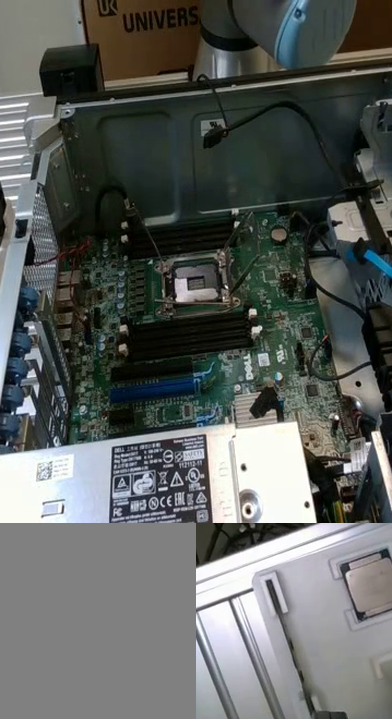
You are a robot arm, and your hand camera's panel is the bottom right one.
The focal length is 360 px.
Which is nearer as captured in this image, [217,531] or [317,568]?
[317,568]

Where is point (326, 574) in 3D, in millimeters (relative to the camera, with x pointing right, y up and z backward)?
(29, 41, -316)

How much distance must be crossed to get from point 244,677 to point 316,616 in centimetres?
8.6

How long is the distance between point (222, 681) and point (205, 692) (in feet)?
0.061

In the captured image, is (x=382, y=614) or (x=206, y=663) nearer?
(x=382, y=614)

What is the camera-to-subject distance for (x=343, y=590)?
31.7cm

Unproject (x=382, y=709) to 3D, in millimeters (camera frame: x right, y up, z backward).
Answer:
(79, -79, -329)

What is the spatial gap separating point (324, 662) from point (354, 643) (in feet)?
0.104

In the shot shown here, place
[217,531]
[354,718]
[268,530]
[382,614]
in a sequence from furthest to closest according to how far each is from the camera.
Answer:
[268,530] → [217,531] → [354,718] → [382,614]

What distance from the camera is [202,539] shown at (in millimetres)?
1148

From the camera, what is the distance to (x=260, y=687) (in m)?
0.336

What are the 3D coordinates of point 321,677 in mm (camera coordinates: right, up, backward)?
(24, -50, -326)

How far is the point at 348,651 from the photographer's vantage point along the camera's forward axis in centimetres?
32.3

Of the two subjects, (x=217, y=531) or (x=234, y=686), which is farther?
(x=217, y=531)

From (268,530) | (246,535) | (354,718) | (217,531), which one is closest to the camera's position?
(354,718)

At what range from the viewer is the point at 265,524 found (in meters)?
1.015

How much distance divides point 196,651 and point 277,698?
0.277ft

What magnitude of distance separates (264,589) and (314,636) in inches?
2.51

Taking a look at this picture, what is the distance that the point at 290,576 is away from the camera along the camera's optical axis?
0.316 metres

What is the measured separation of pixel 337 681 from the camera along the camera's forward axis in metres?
0.326

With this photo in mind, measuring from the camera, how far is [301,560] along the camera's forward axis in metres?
0.315

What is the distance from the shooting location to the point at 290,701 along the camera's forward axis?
336 millimetres

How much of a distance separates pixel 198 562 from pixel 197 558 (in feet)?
0.050
